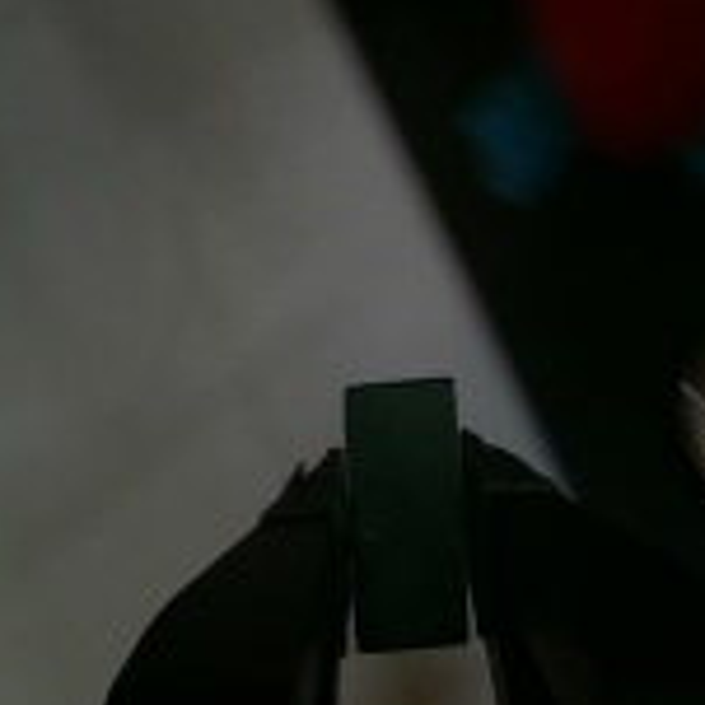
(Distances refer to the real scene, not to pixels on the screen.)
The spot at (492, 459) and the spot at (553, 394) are 10 cm apart.
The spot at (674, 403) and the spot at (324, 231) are 12 cm apart.
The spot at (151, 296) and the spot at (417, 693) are 12 cm apart.
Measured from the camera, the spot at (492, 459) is 13 cm away.
